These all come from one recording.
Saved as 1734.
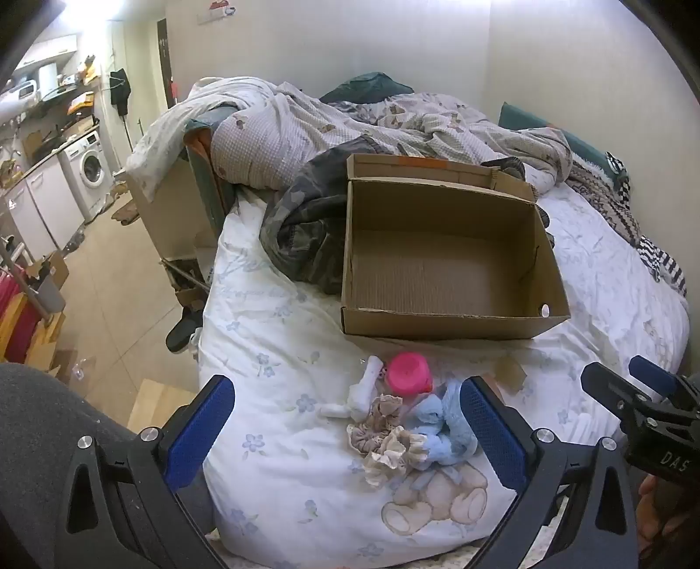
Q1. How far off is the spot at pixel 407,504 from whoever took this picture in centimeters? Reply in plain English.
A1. The spot at pixel 407,504 sits about 20.0 centimeters away.

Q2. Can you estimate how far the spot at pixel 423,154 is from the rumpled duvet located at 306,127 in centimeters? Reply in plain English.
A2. Roughly 30.5 centimeters in a straight line.

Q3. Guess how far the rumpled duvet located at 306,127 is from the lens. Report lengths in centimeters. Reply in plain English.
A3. Looks like 58.2 centimeters.

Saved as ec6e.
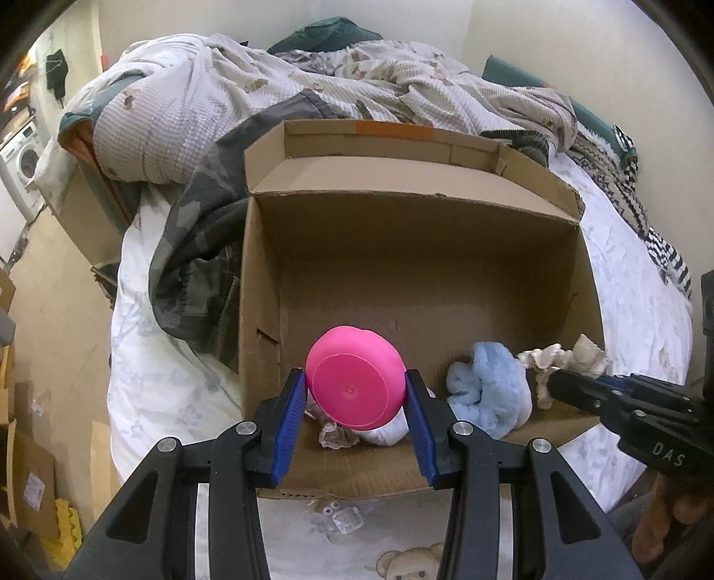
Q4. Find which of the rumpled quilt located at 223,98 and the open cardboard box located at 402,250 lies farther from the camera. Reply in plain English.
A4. I'd go with the rumpled quilt.

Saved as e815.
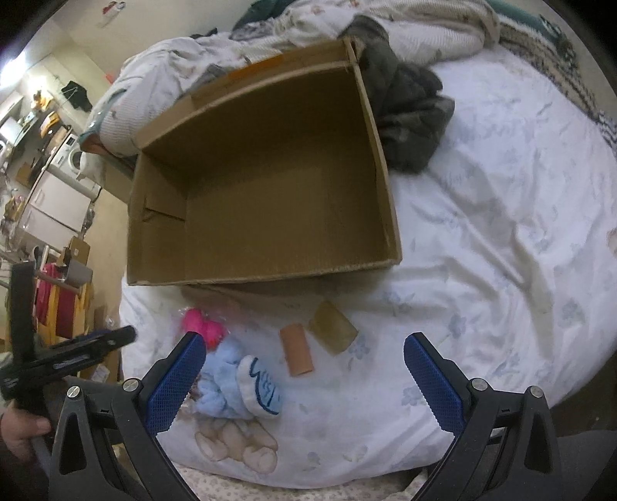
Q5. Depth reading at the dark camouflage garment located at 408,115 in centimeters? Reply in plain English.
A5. 21.5 centimeters from the camera.

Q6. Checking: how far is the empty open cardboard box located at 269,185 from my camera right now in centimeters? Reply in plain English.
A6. About 28.2 centimeters from the camera.

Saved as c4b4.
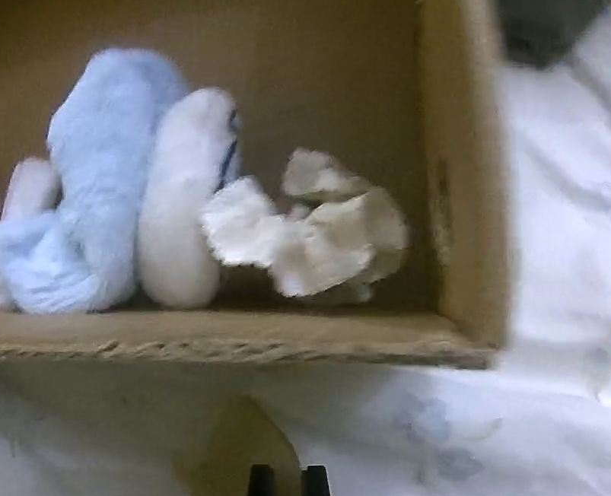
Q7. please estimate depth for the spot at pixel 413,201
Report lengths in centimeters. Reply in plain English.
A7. About 15.1 centimeters.

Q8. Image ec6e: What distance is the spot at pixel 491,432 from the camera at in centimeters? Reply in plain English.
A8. About 18.3 centimeters.

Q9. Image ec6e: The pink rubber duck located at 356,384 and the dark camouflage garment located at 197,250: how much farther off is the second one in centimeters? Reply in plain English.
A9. Just about 12.4 centimeters.

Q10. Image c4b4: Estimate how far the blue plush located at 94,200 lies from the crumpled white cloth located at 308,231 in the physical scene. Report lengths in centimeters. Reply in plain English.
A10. Somewhere around 5.5 centimeters.

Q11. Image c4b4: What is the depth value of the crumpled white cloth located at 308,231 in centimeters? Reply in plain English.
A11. Roughly 10.7 centimeters.

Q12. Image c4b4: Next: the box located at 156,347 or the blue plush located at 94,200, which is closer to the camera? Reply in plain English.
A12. The box sits closer.

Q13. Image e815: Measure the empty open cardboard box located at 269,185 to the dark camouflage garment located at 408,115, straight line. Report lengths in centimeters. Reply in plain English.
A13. My estimate is 19.2 centimeters.

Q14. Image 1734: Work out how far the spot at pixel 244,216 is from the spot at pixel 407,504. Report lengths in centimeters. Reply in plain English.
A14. It comes to 56.2 centimeters.

